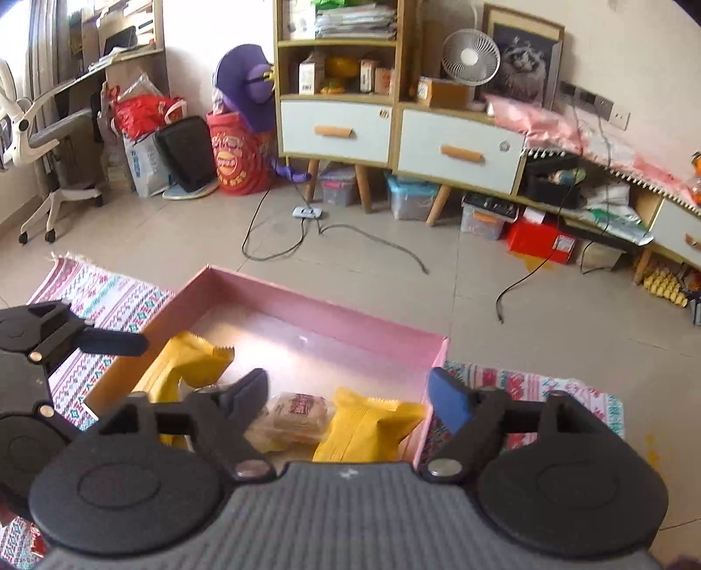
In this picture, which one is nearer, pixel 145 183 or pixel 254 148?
pixel 254 148

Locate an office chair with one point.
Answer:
(44,145)

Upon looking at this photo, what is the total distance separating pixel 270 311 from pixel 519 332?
674 mm

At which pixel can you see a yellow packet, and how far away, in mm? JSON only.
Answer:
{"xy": [373, 430], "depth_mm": 191}

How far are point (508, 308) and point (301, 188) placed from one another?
0.825 meters

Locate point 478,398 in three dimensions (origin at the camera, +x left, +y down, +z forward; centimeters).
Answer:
(-4.1, 3.2, 9.4)

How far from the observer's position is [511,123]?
733mm

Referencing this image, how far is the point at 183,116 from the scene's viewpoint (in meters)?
1.174

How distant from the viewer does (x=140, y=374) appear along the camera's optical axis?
0.827 feet

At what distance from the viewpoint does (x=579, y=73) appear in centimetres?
70.5

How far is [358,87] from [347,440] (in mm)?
1079

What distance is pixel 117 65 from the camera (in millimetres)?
890

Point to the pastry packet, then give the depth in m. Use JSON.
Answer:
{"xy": [298, 417], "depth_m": 0.215}

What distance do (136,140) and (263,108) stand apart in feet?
2.013

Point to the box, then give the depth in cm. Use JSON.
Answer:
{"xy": [329, 307], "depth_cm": 28.9}

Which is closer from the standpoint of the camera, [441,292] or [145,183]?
[441,292]

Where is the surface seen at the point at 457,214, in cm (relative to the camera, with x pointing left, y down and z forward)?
(-39.0, -29.9, 108.8)

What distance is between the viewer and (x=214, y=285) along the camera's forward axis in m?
0.326

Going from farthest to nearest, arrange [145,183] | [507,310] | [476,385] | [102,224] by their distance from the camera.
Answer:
[145,183] → [102,224] → [507,310] → [476,385]

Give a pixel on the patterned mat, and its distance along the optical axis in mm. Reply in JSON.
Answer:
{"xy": [101, 303], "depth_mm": 332}

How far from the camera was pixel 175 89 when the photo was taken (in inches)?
46.63

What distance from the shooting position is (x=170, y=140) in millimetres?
1076
